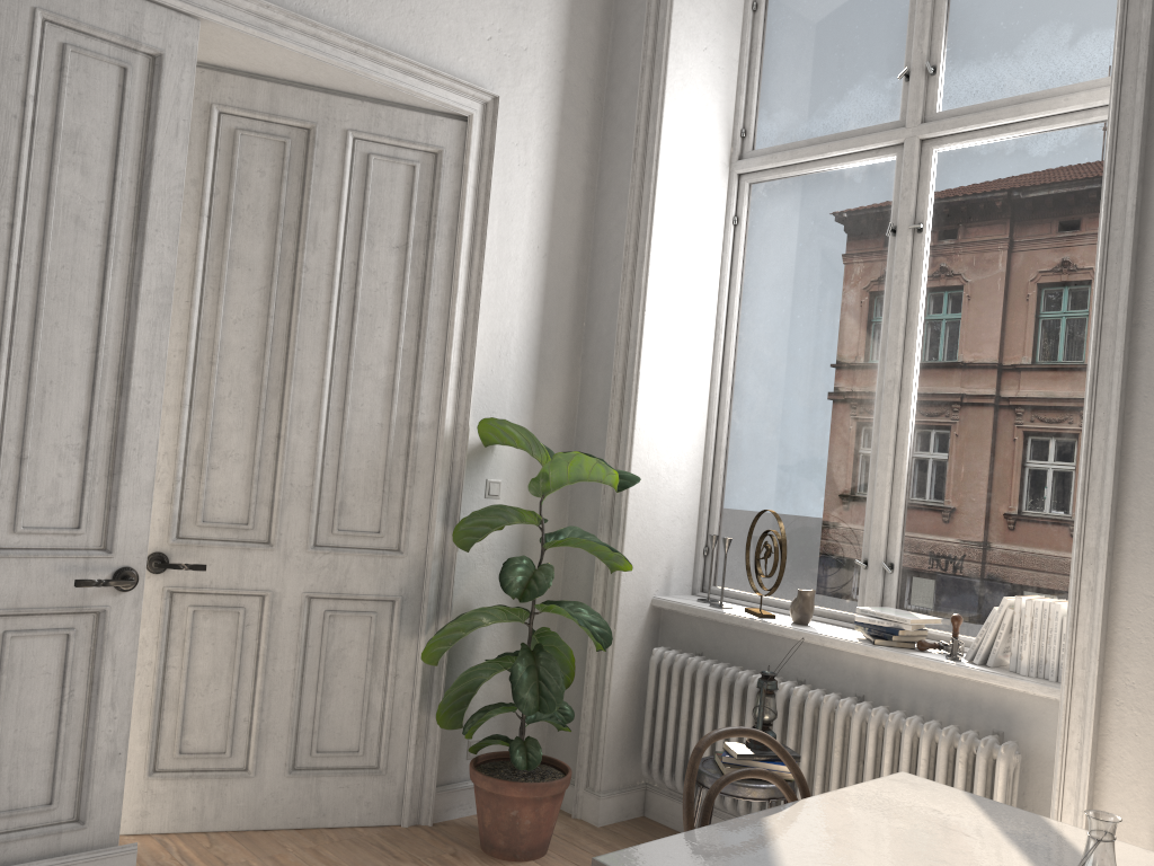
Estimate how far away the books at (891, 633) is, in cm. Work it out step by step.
Edges: (856, 627), (927, 634)
Real span ≈ 25.8 cm
Span in pixels = sqrt((927 - 856)^2 + (634 - 627)^2) = 71 px
Focal length ≈ 1000 px
Distance = focal length * real span / span in pixels = 1000 * 25.8 / 71 = 363.4 cm
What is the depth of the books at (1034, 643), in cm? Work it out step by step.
Edges: (1041, 598), (1028, 676)
Real span ≈ 25.6 cm
Span in pixels = sqrt((1041 - 1028)^2 + (676 - 598)^2) = 79 px
Distance = focal length * real span / span in pixels = 1000 * 25.6 / 79 = 324.1 cm
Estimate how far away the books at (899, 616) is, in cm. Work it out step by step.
Edges: (857, 606), (940, 624)
Real span ≈ 30.4 cm
Span in pixels = sqrt((940 - 857)^2 + (624 - 606)^2) = 85 px
Distance = focal length * real span / span in pixels = 1000 * 30.4 / 85 = 357.6 cm
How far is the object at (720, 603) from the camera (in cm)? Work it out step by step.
Edges: (725, 537), (715, 607)
Real span ≈ 29.5 cm
Span in pixels = sqrt((725 - 715)^2 + (607 - 537)^2) = 71 px
Distance = focal length * real span / span in pixels = 1000 * 29.5 / 71 = 415.5 cm
